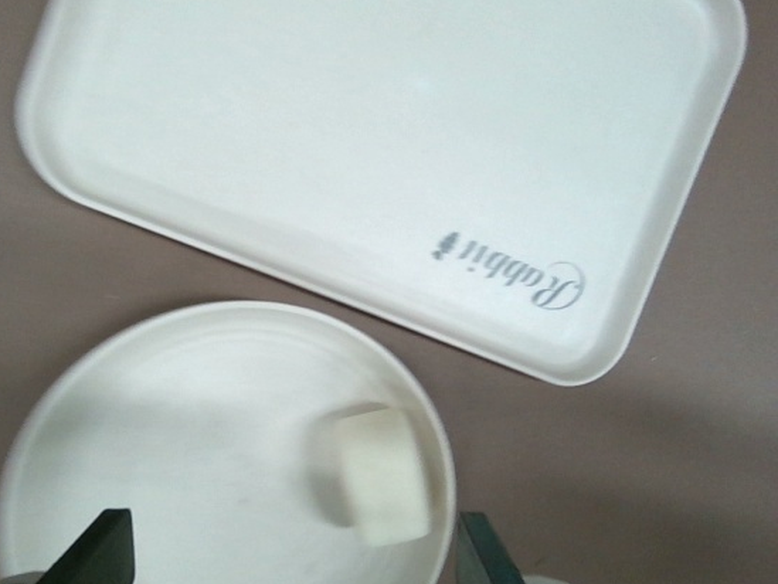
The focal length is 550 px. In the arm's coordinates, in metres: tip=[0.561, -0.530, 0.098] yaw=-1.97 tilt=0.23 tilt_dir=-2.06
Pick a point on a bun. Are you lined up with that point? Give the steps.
Bun: pixel (374, 472)
Going straight down, the gripper lands at: (259, 444)
Gap right in the picture ≈ 0.050 m
Gap up in the picture ≈ -0.011 m
Picture right, in the arm's axes = (cos(yaw), sin(yaw)) = (cos(-1.97), sin(-1.97)) = (-0.389, -0.921)
Picture up, in the arm's axes = (-sin(yaw), cos(yaw)) = (0.921, -0.389)
Move = gap right × picture right + gap up × picture up = 0.050 × (-0.389, -0.921) + (-0.011) × (0.921, -0.389) = (-0.030, -0.042) m
Target = tip + move = (0.561, -0.530) + (-0.030, -0.042) = (0.531, -0.572) m
Distance to move = √((-0.030)² + (-0.042)²) = 0.052 m
Lined up (within 0.02 m)? 0.052 ≥ 0.02, so no
